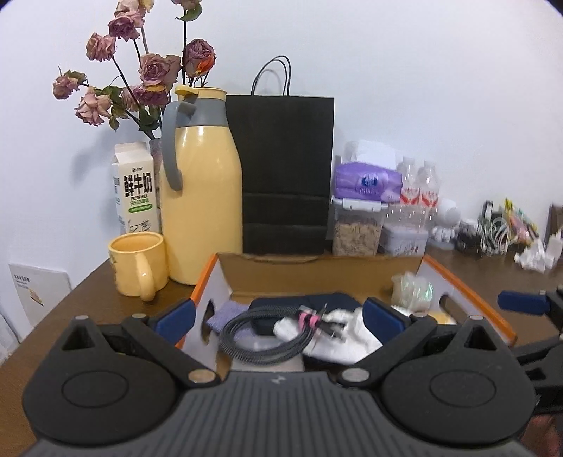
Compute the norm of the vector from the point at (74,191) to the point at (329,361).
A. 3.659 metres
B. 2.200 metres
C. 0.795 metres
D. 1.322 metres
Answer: C
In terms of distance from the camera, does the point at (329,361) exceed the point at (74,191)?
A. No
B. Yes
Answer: A
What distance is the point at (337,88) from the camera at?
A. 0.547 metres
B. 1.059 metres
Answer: A
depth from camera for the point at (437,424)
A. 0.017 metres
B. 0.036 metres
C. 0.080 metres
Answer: B
